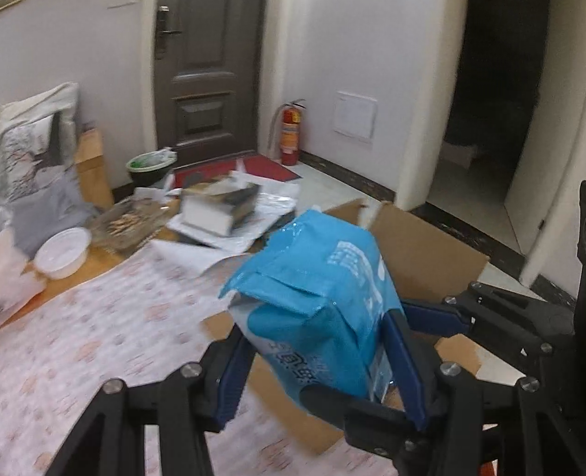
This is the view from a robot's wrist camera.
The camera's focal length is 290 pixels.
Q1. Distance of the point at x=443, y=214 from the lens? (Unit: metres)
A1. 1.64 m

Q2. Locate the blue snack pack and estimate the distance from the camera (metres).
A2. x=317, y=299, 0.09 m

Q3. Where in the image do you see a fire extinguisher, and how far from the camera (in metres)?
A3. x=289, y=131, 1.99 m

